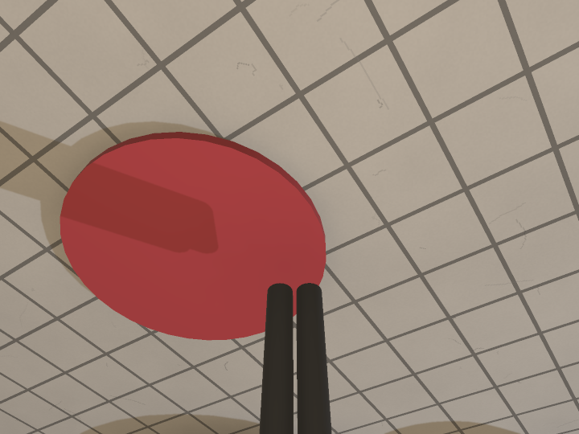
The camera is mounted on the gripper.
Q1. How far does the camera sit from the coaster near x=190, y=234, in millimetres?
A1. Roughly 153 mm from the viewpoint.

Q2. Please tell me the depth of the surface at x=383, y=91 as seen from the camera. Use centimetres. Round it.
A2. Roughly 13 cm.

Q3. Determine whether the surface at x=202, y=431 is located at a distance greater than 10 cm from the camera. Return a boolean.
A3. True

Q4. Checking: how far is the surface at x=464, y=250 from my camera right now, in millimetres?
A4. Maybe 159 mm.

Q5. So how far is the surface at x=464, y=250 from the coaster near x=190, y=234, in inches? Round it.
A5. 4 in or so.

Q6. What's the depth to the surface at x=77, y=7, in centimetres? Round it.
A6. Depth: 12 cm.

